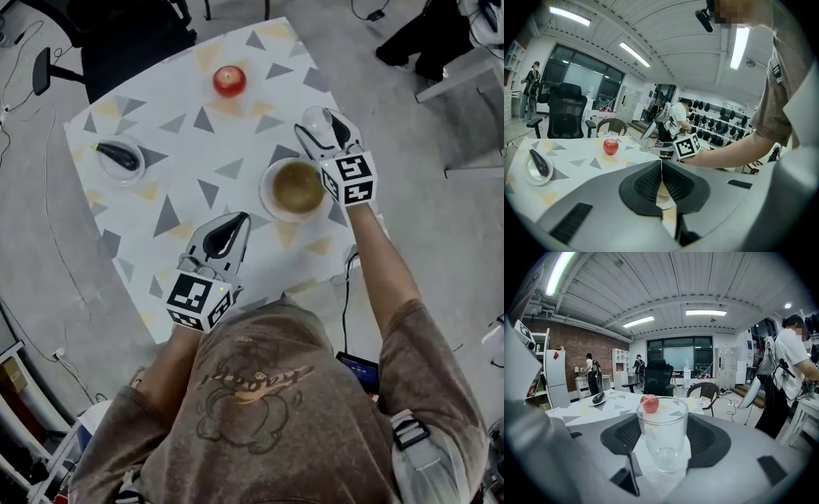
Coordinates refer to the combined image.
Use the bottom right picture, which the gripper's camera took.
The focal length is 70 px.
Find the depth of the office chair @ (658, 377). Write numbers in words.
one hundred twenty-one centimetres
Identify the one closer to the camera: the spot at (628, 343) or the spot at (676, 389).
the spot at (676, 389)
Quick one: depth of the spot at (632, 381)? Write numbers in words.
three hundred sixty-one centimetres
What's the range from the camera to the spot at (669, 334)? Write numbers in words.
three hundred fifty centimetres
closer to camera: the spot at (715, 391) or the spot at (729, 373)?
the spot at (715, 391)
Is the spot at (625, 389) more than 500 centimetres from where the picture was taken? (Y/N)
N
